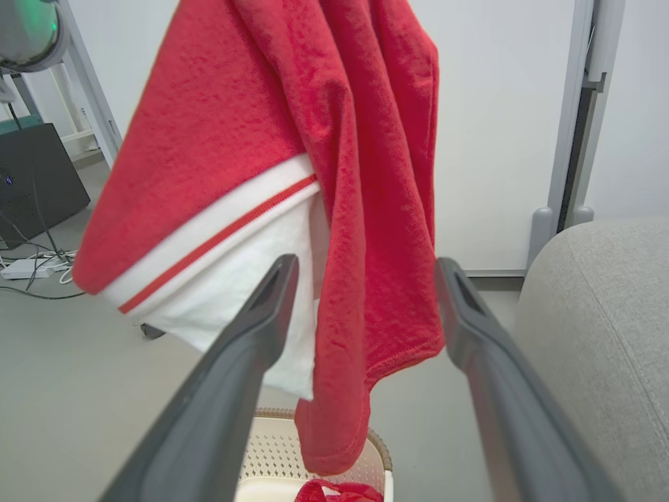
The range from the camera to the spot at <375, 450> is 40.2 cm.
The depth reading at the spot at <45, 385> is 81.5 cm.
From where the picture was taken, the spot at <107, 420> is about 69.9 cm away.
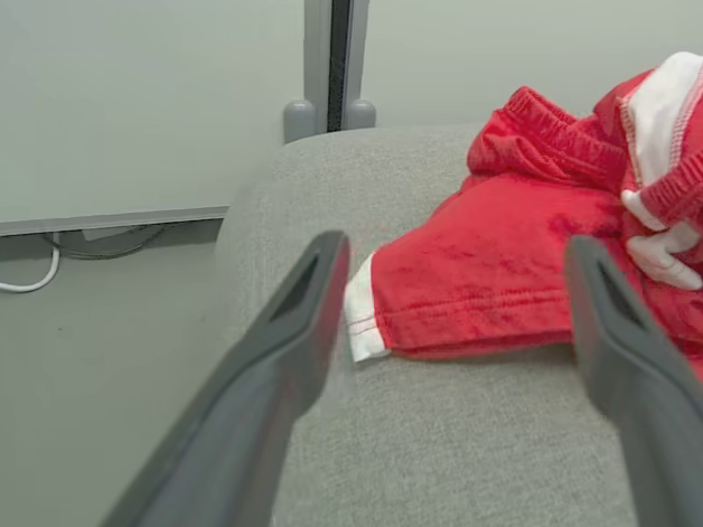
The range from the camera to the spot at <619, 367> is 7.4 cm.
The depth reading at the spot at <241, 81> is 66.6 cm.
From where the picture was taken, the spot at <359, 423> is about 23.7 cm away.
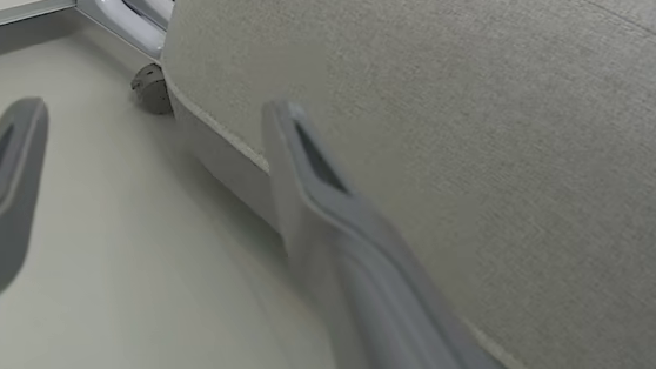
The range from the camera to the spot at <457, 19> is 35.5 cm.
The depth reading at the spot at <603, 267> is 36.2 cm.
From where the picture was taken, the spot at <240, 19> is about 43.0 cm away.
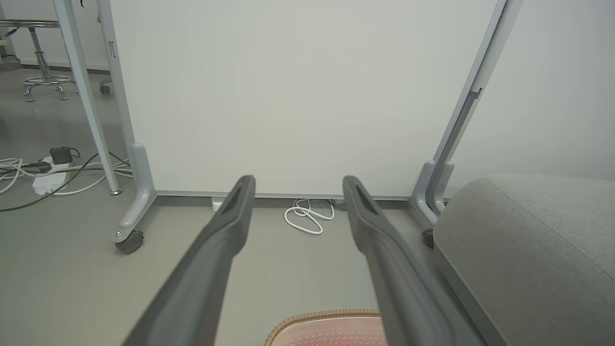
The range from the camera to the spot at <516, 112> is 75.1 cm.
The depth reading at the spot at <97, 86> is 188.8 cm.
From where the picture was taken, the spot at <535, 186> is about 48.2 cm away.
